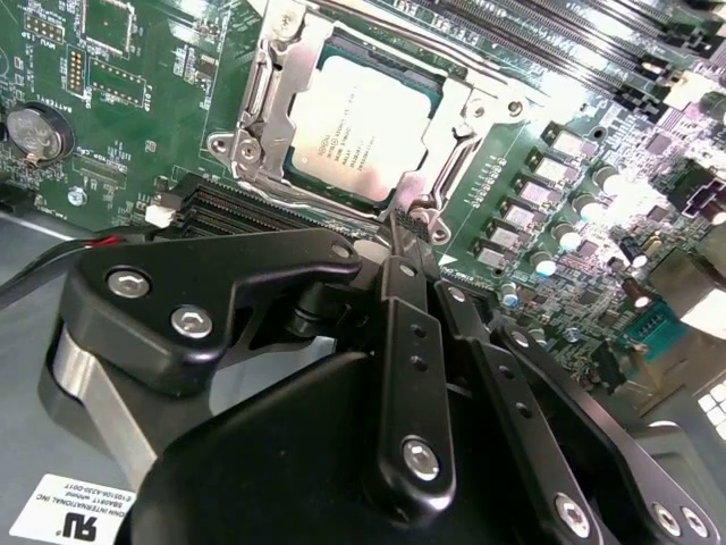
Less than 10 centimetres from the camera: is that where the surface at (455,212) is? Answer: No
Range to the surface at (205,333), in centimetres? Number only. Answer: 7.2
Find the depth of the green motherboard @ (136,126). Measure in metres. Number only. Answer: 0.169
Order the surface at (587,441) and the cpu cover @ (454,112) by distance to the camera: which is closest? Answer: surface at (587,441)
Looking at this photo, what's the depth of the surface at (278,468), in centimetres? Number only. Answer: 6.1
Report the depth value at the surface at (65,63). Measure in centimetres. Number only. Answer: 15.8
